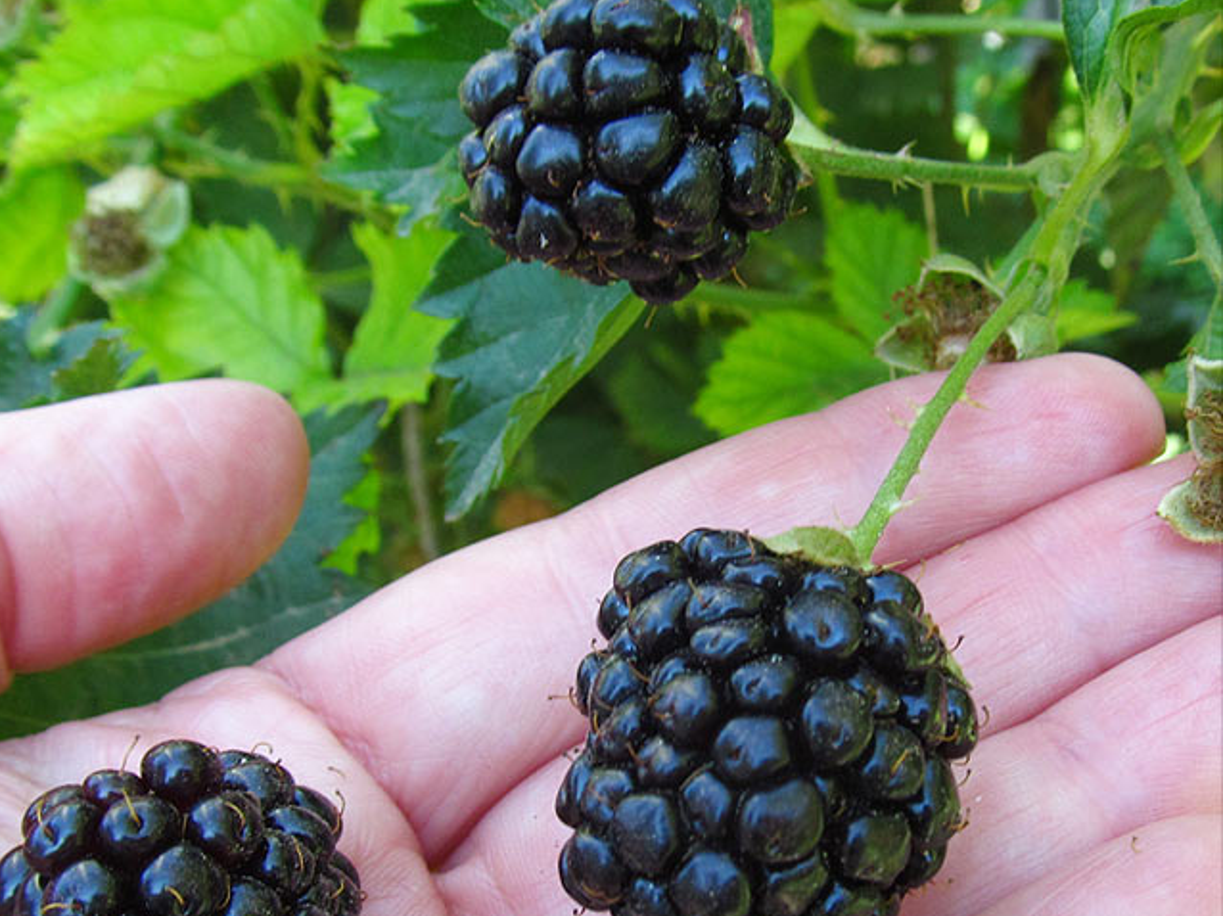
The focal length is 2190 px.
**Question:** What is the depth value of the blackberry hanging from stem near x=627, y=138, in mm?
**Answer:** Roughly 179 mm.

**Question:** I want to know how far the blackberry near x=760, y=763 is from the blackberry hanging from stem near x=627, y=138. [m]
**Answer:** Roughly 0.053 m.

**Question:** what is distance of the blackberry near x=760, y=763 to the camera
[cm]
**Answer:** Roughly 16.5 cm.

